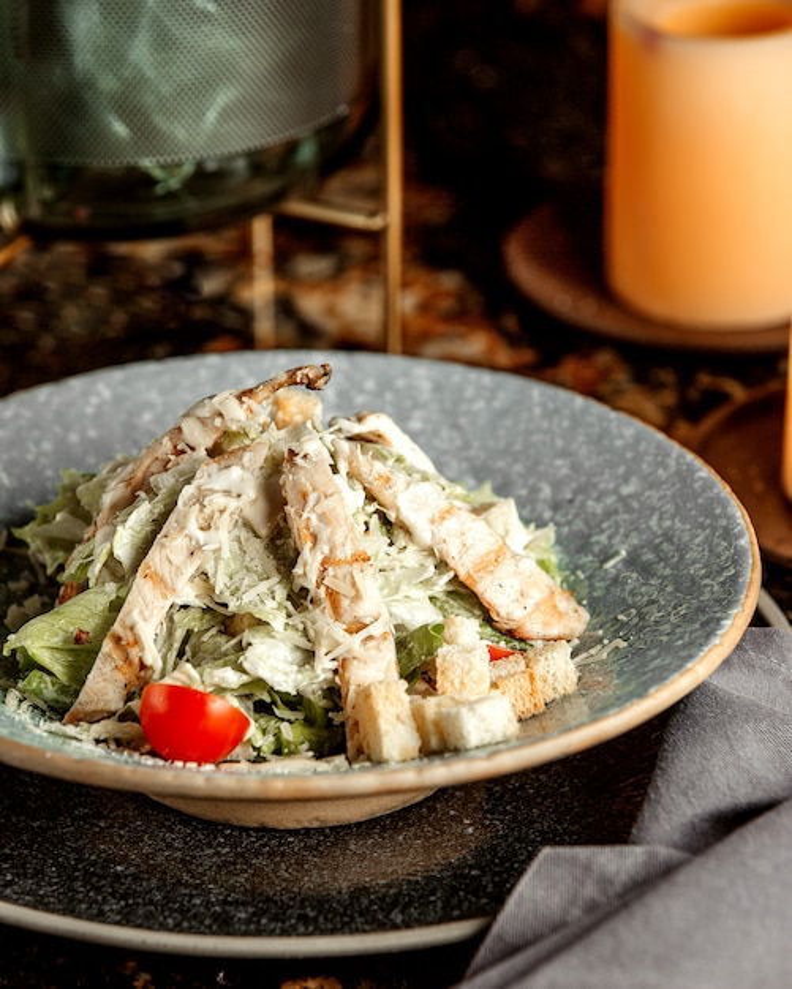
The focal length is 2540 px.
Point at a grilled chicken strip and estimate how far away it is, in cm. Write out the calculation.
Position in the image: (339, 579)
Edge pixels: (304, 443), (367, 755)
Size in the image = √((367 - 304)² + (755 - 443)²) = 318 px
Real size ≈ 8.7 cm
Distance = focal length × real size / size in the image = 2540 × 8.7 / 318 = 69.5 cm
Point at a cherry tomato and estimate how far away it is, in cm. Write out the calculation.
Position in the image: (190, 724)
Edge pixels: (141, 710), (244, 737)
Size in the image = √((244 - 141)² + (737 - 710)²) = 106 px
Real size ≈ 2.8 cm
Distance = focal length × real size / size in the image = 2540 × 2.8 / 106 = 67.1 cm
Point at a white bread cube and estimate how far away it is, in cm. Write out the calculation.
Position in the image: (381, 722)
Edge pixels: (370, 684), (394, 762)
Size in the image = √((394 - 370)² + (762 - 684)²) = 82 px
Real size ≈ 2.1 cm
Distance = focal length × real size / size in the image = 2540 × 2.1 / 82 = 65.0 cm
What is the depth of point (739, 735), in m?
0.705
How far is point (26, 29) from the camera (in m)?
0.902
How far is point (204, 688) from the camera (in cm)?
68.2
